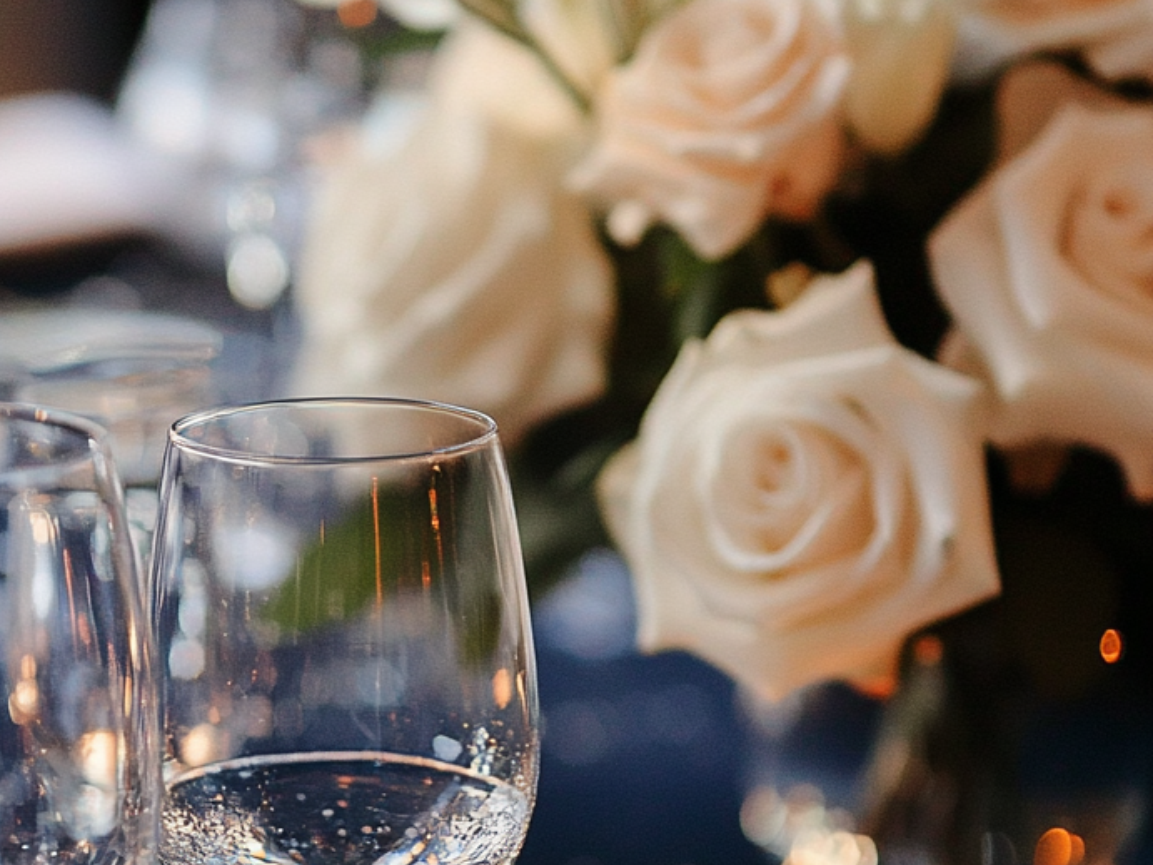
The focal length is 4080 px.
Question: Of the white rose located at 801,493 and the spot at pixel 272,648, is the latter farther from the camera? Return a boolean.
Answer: false

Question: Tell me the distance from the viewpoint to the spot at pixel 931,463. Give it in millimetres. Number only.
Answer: 819

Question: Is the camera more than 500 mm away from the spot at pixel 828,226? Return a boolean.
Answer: true

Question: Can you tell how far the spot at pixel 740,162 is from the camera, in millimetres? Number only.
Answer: 847

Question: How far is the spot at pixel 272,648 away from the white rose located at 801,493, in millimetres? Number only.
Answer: 166

